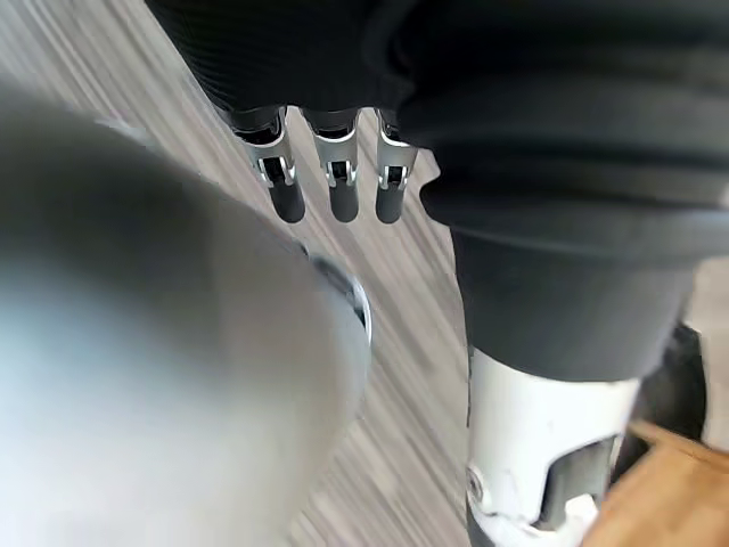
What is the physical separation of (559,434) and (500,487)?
1.8cm

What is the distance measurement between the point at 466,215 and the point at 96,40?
27.33 inches

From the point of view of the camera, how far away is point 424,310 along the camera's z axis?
595mm

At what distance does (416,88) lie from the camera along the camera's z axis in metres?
0.061

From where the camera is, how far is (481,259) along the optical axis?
0.064 metres

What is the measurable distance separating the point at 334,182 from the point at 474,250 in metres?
0.131

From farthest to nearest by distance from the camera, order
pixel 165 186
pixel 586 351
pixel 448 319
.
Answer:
pixel 448 319
pixel 165 186
pixel 586 351

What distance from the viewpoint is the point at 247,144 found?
0.136 meters

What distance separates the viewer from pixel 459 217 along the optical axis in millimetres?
62

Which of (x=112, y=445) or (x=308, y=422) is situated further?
(x=308, y=422)

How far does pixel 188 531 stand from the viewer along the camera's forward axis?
8.0cm

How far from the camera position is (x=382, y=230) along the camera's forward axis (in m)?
0.558

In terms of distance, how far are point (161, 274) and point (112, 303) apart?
1.1 cm

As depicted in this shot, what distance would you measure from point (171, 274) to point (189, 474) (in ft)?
0.148

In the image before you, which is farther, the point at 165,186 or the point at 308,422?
the point at 308,422

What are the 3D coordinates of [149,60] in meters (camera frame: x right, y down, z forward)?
(-0.329, -0.328, 0.506)

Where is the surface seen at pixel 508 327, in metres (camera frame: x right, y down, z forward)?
(0.025, 0.008, 0.065)

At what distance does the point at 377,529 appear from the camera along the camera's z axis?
2.047 ft

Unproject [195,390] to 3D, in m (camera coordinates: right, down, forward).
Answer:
(-0.040, 0.023, 0.077)

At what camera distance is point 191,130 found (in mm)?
525

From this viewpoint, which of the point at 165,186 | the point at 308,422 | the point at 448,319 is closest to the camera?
the point at 165,186
